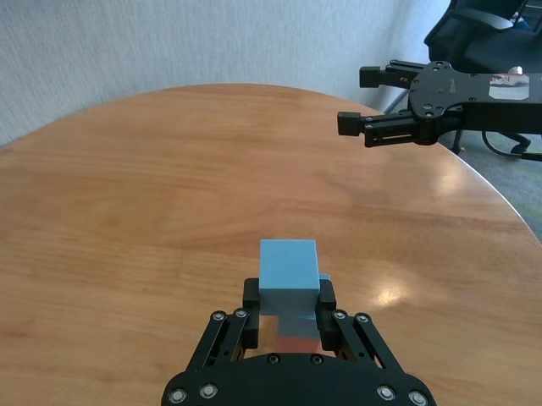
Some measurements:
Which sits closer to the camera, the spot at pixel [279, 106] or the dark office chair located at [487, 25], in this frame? spot at pixel [279, 106]
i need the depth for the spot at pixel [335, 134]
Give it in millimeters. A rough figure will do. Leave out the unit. 409
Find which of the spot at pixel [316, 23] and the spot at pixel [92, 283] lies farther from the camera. spot at pixel [316, 23]
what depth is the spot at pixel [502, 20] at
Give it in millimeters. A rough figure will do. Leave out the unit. 1131
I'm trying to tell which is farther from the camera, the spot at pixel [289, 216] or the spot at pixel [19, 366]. spot at pixel [289, 216]
